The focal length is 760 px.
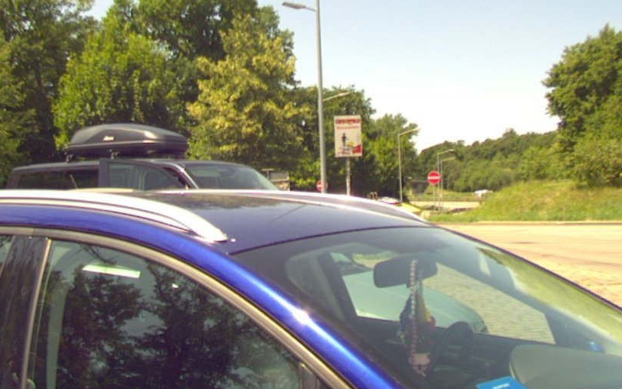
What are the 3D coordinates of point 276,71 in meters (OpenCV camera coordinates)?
(-1.16, -3.86, 24.69)

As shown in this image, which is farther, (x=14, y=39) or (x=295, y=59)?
(x=14, y=39)

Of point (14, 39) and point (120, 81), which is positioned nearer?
point (120, 81)

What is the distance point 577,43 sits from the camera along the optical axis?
5412 centimetres

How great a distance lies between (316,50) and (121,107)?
35.1 ft

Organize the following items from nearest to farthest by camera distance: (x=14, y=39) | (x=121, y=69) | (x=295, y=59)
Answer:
(x=295, y=59) < (x=121, y=69) < (x=14, y=39)

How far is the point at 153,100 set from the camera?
3422cm

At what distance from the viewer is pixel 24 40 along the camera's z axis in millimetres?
44906

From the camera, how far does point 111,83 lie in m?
33.6

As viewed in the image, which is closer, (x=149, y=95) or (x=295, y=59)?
(x=295, y=59)

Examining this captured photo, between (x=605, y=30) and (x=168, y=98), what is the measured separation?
98.4 ft

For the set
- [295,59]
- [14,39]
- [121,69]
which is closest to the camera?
[295,59]

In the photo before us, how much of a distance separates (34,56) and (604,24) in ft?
116

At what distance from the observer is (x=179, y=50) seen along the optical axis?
7205 cm

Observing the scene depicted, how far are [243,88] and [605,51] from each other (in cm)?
3227

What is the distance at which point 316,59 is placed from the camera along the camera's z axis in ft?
89.8

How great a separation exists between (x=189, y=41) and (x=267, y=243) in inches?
2774

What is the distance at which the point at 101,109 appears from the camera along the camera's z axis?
33.1m

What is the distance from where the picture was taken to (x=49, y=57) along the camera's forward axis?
48.0m

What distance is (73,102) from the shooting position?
33.5 metres

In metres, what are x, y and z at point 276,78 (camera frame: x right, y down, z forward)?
(-1.17, -3.60, 24.38)

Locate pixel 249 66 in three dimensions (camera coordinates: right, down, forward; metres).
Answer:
(-2.04, -3.99, 24.51)

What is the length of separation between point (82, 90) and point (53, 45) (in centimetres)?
1681
